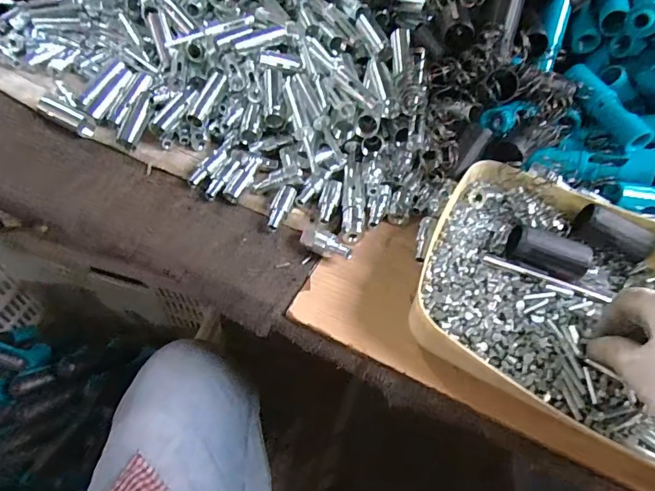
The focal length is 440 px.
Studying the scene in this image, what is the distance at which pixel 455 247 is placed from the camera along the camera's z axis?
379mm

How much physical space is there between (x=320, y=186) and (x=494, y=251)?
0.611 feet

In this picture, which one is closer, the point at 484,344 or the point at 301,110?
the point at 484,344

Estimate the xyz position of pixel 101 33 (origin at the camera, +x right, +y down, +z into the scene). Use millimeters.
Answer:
(-316, -296, 608)

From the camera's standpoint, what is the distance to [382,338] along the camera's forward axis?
36.8 cm

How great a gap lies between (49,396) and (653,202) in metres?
0.789

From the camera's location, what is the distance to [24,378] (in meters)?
0.617

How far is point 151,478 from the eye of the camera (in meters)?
0.403

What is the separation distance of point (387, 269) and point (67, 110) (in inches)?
16.13

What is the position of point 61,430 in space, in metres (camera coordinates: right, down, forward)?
(-0.374, 0.260, 0.613)

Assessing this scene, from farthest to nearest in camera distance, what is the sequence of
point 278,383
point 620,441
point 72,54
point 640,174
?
point 278,383
point 72,54
point 640,174
point 620,441

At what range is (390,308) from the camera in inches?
15.22

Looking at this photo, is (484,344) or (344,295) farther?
(344,295)

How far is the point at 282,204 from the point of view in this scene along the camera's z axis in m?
0.440

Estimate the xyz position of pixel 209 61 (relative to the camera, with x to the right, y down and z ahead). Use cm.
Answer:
(-14.7, -22.9, 54.3)

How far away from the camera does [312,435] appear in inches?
33.79

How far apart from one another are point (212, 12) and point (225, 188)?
36.8cm

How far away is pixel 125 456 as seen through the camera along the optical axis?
0.415 m

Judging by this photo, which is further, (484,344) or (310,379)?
(310,379)

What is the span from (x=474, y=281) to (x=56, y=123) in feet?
1.581

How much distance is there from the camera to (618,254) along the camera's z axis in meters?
0.402

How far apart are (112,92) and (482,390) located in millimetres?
505

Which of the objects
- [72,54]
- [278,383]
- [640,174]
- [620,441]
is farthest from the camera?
[278,383]
